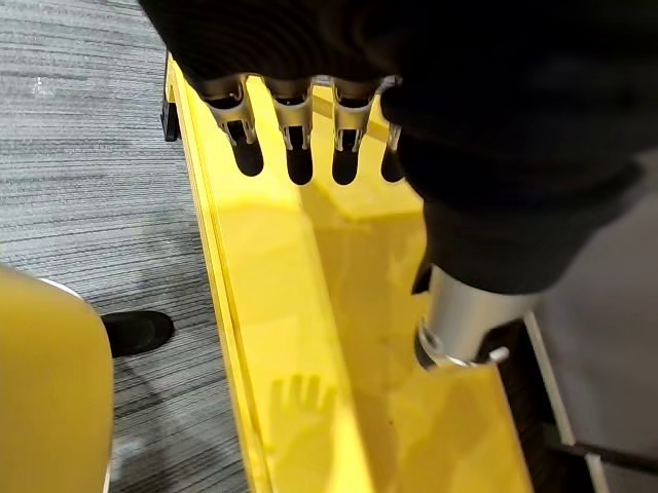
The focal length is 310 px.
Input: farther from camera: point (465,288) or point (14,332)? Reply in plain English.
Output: Out of point (465,288) and point (14,332), the one further from the camera is point (14,332).
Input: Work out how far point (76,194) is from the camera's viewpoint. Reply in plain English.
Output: The depth of point (76,194) is 553 mm.
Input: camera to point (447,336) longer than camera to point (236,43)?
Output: Yes
